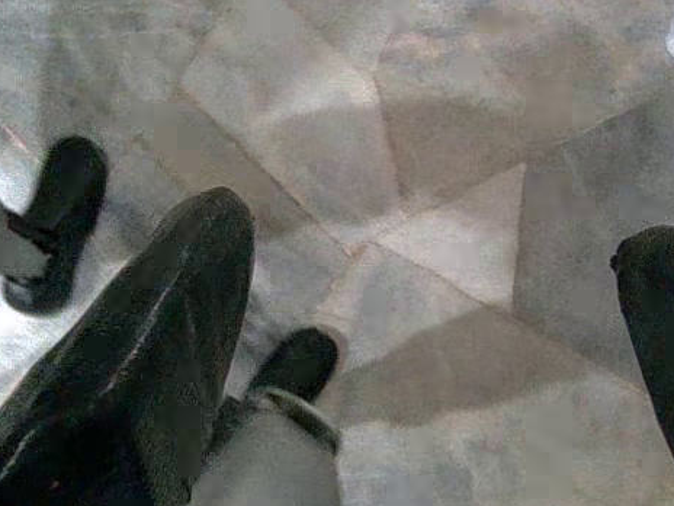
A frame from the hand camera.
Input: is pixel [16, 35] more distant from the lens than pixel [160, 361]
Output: Yes.
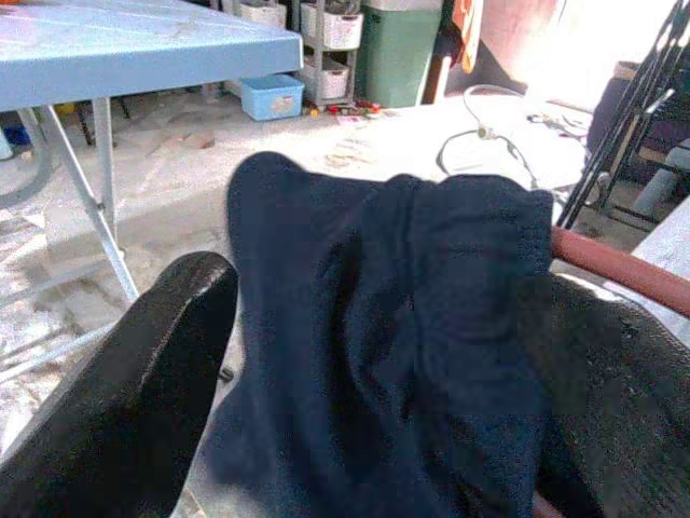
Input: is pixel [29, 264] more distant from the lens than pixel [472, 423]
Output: Yes.
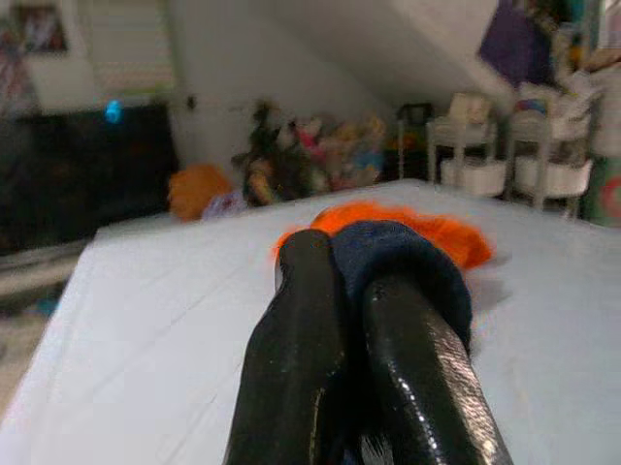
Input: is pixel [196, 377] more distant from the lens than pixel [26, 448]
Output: Yes.
